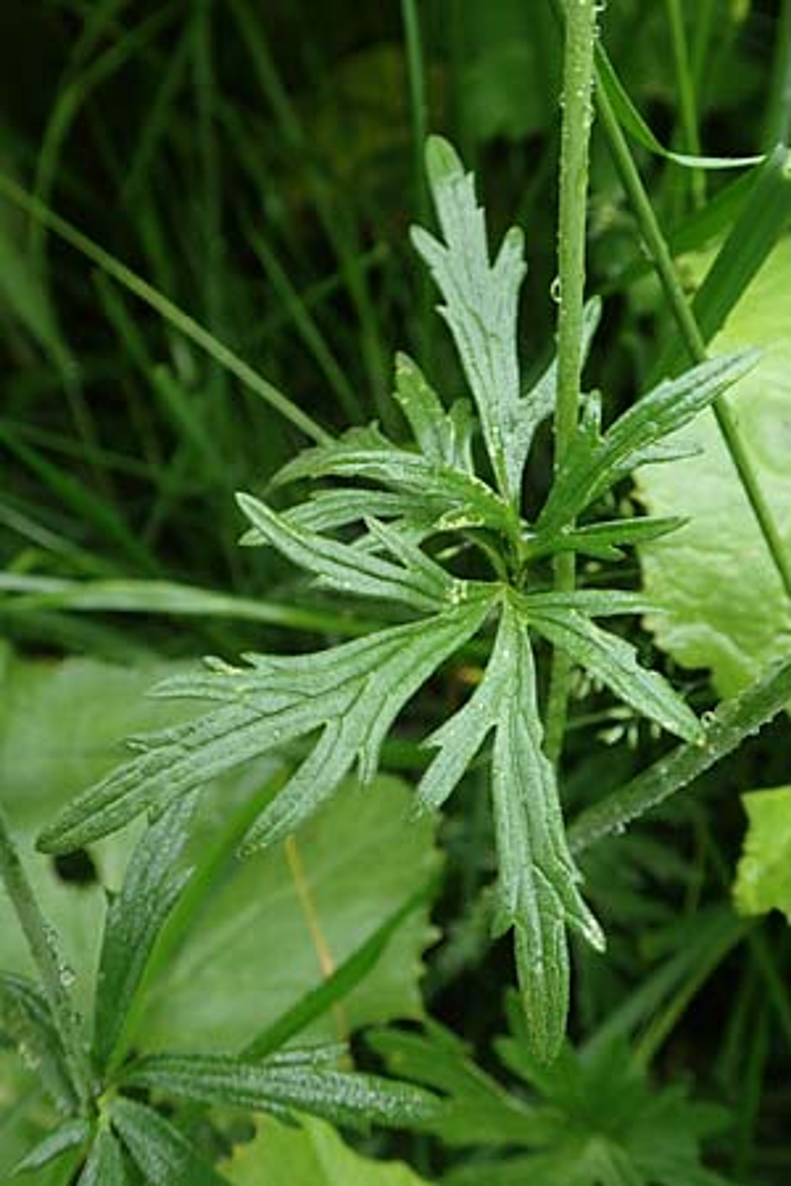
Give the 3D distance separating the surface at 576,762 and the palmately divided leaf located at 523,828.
Roughly 16.3 cm in a straight line.
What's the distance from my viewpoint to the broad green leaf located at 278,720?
The broad green leaf located at 278,720 sits about 37.1 cm away.
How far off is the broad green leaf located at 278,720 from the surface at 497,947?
I get 17.7 cm.
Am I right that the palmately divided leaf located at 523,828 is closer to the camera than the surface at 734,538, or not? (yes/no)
Yes.
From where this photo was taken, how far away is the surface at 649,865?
Its depth is about 52.9 cm.
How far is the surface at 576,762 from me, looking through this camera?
53.0 cm, roughly.
